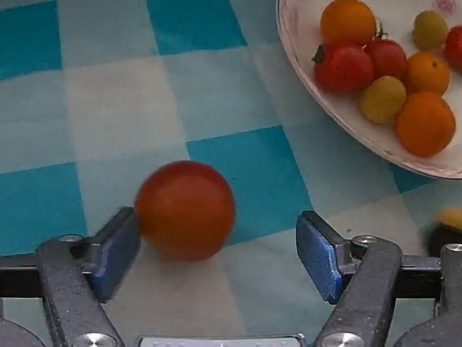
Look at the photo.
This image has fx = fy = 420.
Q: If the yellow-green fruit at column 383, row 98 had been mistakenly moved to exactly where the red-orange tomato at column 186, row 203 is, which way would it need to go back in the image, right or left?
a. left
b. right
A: b. right
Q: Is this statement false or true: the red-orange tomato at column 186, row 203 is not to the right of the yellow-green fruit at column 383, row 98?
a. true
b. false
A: a. true
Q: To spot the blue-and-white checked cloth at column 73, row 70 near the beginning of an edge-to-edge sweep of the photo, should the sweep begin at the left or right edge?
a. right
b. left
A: b. left
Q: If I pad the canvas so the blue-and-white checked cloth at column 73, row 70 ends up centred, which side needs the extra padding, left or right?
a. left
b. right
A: a. left
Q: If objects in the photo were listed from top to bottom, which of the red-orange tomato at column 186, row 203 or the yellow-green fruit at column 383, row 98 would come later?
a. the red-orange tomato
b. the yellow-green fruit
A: a. the red-orange tomato
